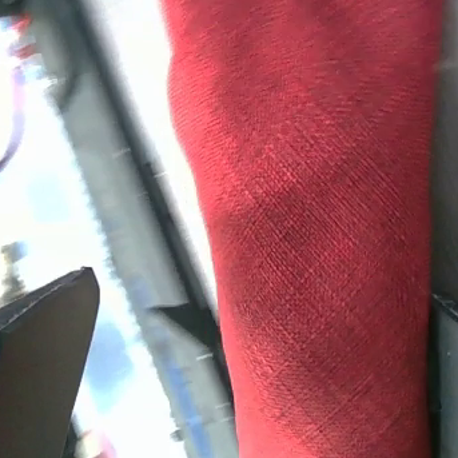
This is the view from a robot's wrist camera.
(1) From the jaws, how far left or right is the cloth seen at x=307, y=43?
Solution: It comes to 1.5cm right.
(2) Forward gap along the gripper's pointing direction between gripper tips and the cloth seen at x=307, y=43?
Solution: 2.0cm ahead.
